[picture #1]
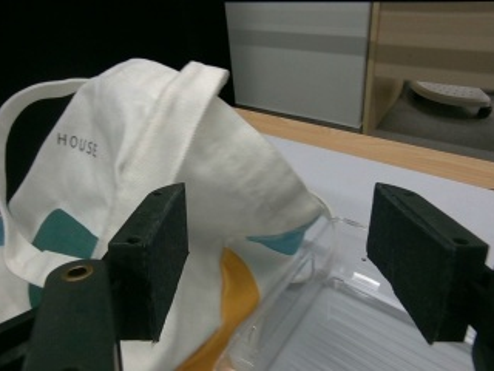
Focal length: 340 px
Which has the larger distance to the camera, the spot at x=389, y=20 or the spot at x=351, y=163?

the spot at x=389, y=20

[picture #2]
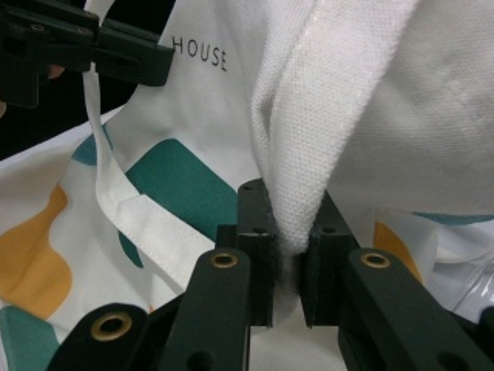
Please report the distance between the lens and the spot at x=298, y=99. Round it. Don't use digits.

eight centimetres

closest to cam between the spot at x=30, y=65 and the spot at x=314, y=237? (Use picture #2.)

the spot at x=314, y=237

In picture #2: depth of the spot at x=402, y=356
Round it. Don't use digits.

five centimetres

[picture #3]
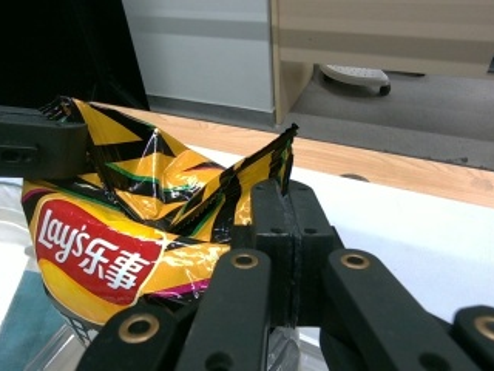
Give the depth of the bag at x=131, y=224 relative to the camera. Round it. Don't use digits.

thirteen centimetres

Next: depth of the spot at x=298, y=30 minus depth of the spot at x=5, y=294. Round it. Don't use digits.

one hundred two centimetres

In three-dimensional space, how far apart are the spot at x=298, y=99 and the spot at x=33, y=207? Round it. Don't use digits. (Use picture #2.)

thirty-one centimetres

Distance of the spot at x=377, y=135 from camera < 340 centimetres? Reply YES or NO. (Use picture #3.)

YES

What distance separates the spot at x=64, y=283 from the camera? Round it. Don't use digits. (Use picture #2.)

twenty-four centimetres

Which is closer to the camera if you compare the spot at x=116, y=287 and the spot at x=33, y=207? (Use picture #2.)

the spot at x=116, y=287

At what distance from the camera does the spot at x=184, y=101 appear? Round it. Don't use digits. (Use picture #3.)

one hundred seventy-six centimetres

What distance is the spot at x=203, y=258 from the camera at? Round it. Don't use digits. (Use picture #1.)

twenty-one centimetres

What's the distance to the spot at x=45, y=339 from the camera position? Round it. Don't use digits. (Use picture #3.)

twenty-one centimetres

